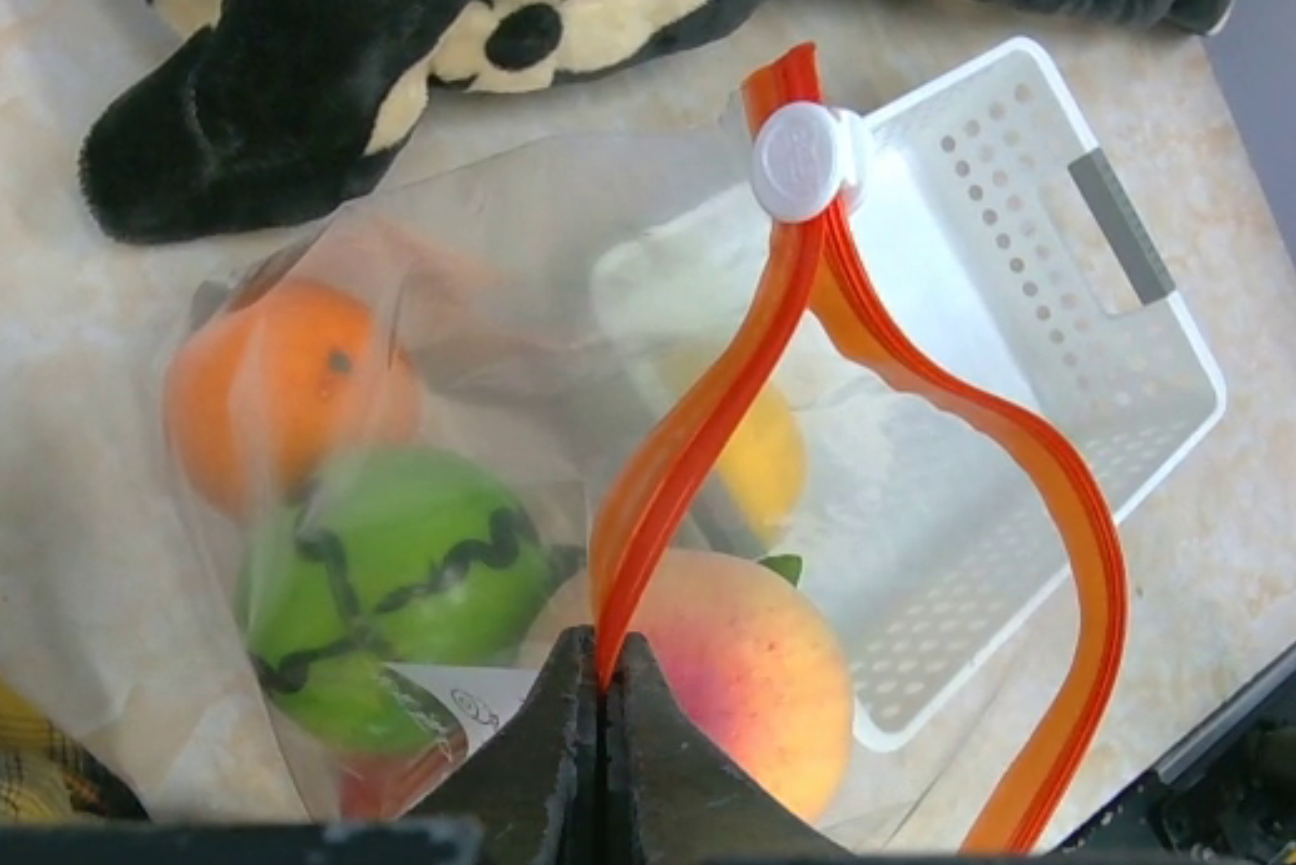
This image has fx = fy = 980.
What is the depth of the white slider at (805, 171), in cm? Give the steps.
Physical size: about 1.5 cm
Opposite edges: (798, 222), (816, 103)
Size in pixels = sqrt((816 - 798)^2 + (222 - 103)^2) = 120 px
Distance = focal length * physical size / size in pixels = 980 * 1.5 / 120 = 12.2 cm
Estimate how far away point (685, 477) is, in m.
0.131
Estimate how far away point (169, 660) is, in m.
0.338
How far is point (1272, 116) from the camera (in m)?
0.686
